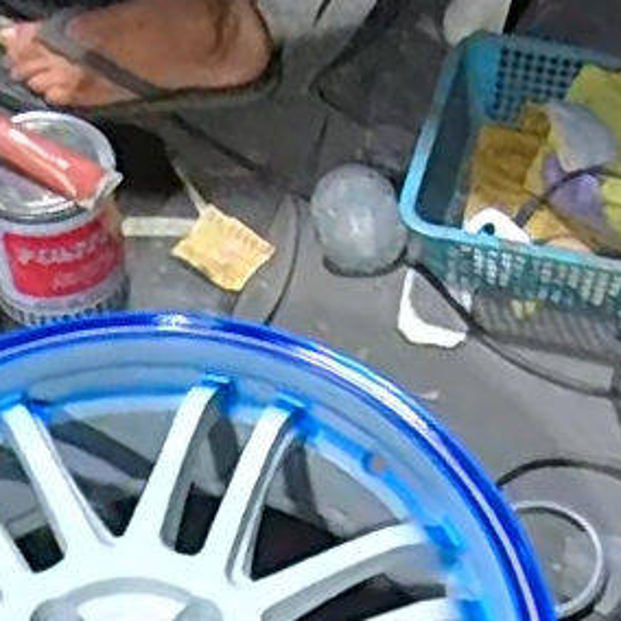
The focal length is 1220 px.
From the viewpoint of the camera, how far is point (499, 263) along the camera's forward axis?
3.031 ft

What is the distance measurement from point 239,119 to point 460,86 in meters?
0.19

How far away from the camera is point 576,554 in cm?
82.7

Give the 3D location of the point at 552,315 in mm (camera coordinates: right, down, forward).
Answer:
(186, 4, 935)

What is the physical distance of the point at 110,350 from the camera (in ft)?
2.33

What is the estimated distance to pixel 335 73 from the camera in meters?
1.09

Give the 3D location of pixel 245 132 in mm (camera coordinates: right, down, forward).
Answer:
(-55, -153, 1048)

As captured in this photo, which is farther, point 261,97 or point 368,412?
point 261,97

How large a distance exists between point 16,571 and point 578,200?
0.52m

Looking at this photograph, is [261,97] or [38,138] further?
[261,97]

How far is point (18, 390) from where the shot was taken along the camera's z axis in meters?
0.71

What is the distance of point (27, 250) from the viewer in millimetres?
862

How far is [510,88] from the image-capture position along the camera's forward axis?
1.00 m

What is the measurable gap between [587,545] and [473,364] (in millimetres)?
163

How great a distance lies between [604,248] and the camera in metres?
0.94

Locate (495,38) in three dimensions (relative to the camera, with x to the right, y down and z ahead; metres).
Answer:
(0.150, -0.220, 0.985)

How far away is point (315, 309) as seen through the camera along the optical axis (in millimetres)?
951

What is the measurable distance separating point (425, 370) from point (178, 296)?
0.20m

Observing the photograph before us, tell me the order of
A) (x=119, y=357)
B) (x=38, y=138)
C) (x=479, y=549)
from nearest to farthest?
(x=479, y=549), (x=119, y=357), (x=38, y=138)

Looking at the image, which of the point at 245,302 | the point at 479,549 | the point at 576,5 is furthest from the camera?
the point at 576,5

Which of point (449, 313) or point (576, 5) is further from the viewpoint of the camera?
point (576, 5)

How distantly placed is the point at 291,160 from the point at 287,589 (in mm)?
479

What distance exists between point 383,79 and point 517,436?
366 mm
